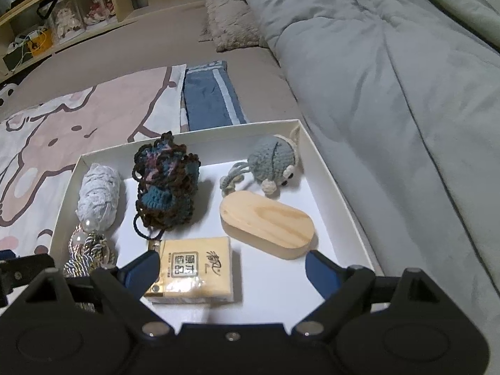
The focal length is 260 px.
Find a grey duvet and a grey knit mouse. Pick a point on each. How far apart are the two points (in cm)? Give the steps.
Grey duvet: at (390, 55), depth ≈ 25.6 cm
Grey knit mouse: at (273, 161), depth ≈ 26.2 cm
Gap in the image plane ≈ 21.2 cm
Depth gap = 26.2 − 25.6 = 0.6 cm
Total distance = √(gap in the image plane² + depth gap²) = √(21.2² + 0.6²) = 21.2 cm
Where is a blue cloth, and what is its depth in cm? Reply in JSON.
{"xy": [210, 97], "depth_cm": 39.9}
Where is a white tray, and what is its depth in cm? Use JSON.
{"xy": [273, 290], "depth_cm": 21.5}
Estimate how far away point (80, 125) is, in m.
0.411
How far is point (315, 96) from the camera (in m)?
0.330
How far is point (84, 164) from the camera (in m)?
0.279
